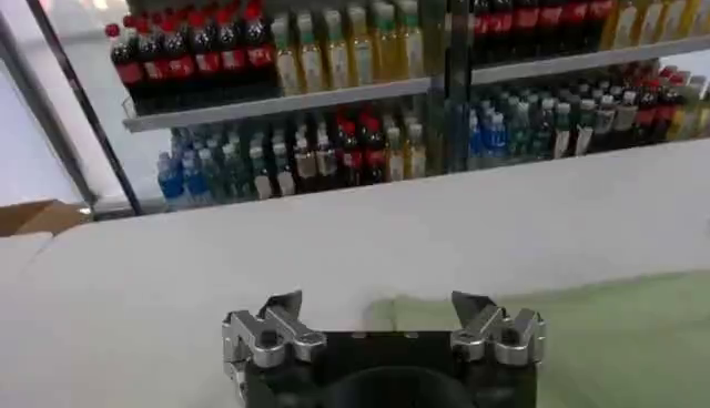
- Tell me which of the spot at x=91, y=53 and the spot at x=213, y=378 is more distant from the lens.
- the spot at x=91, y=53
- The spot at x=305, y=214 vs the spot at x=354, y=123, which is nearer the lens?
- the spot at x=305, y=214
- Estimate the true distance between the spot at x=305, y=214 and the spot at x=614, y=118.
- 123.0 centimetres
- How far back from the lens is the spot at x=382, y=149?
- 116.5 centimetres
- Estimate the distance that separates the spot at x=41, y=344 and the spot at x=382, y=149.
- 98.5 centimetres
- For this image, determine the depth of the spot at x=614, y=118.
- 118.6 centimetres
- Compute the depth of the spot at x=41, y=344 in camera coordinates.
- 28.4 centimetres
